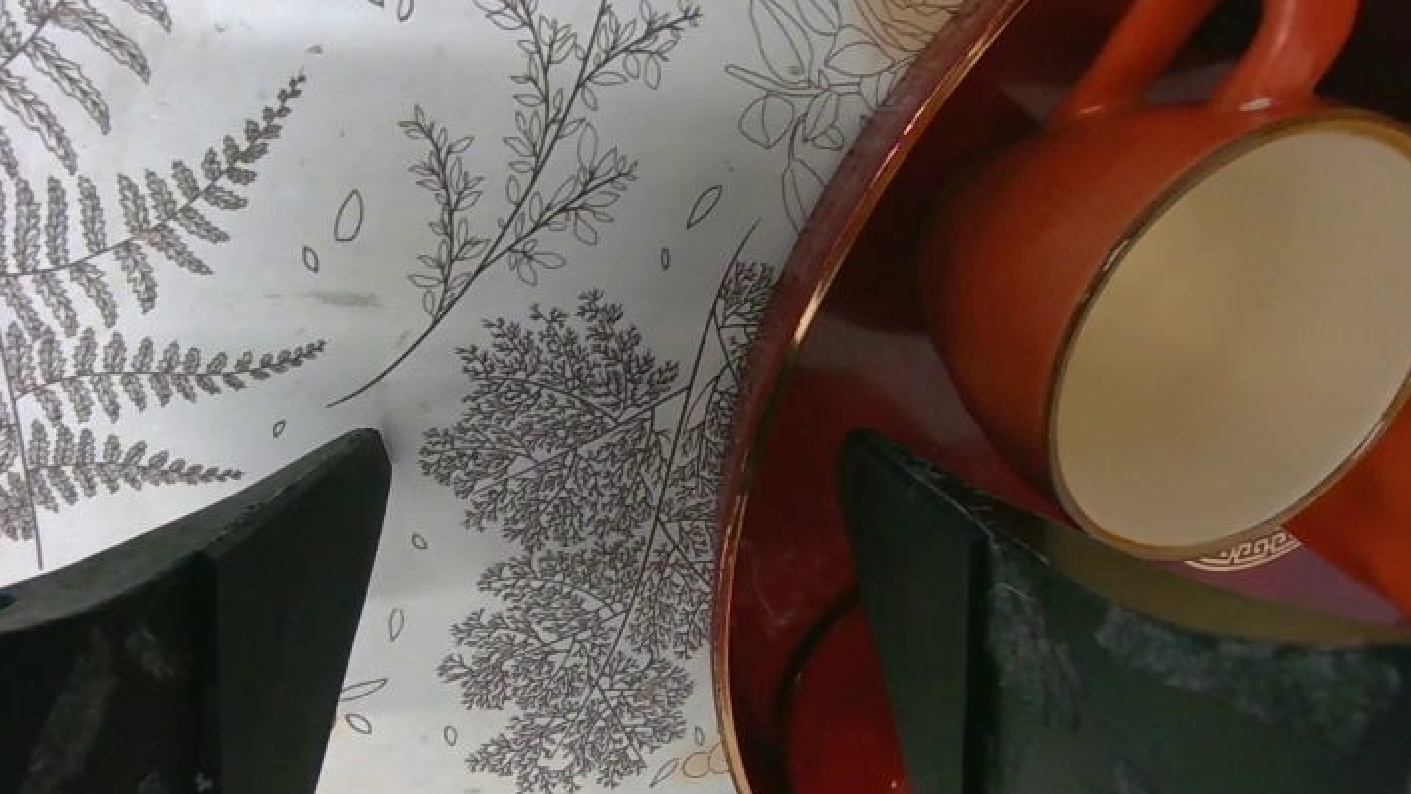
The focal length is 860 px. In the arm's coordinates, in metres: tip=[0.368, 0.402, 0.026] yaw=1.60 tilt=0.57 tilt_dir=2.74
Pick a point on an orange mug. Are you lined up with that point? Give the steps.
Orange mug: at (1185, 263)
Spot straight below the gripper: (593, 412)
Error right in the image ~ 0.061 m
Error up in the image ~ 0.040 m
Image right, in the arm's axes = (cos(yaw), sin(yaw)) = (cos(1.60), sin(1.60)) = (-0.029, 1.000)
Image up, in the arm's axes = (-sin(yaw), cos(yaw)) = (-1.000, -0.029)
Move = error right * image right + error up * image up = 0.061 * (-0.029, 1.000) + 0.040 * (-1.000, -0.029) = (-0.042, 0.060) m
Goal = tip + move = (0.368, 0.402) + (-0.042, 0.060) = (0.326, 0.462) m
Distance to move = sqrt((-0.042)**2 + 0.060**2) = 0.073 m
Lined up (within 0.02 m)? 0.073 >= 0.02, so no
